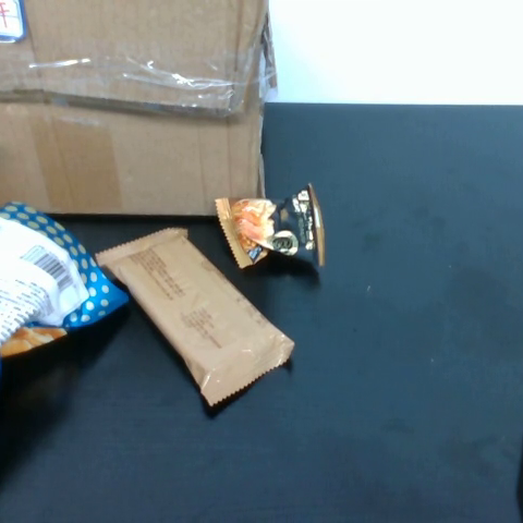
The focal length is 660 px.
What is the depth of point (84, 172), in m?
0.47
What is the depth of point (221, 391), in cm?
37.6
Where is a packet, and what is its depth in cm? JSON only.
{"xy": [226, 340], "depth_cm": 39.3}
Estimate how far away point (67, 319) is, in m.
0.39
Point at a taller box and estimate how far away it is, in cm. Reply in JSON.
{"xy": [105, 106], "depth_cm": 42.7}
